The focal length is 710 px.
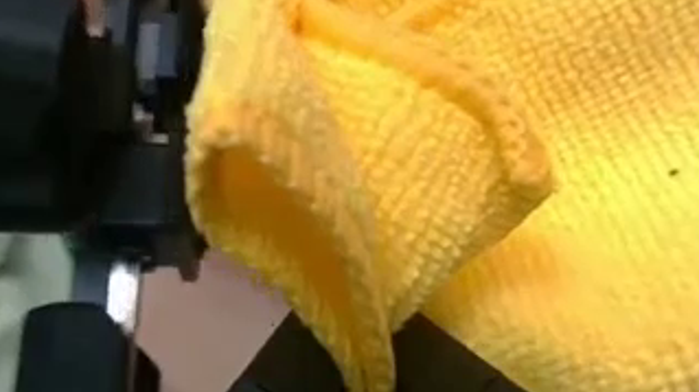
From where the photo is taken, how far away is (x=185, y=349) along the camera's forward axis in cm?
34.6

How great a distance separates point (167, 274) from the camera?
338 mm

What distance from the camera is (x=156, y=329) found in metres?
0.363

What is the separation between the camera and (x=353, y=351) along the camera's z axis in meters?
0.083

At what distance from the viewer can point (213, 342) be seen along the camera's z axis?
32.6 cm

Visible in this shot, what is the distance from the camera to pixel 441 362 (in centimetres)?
7.9

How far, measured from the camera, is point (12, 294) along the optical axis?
0.418 m

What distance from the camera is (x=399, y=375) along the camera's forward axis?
0.254ft

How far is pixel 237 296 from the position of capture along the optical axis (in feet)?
0.992
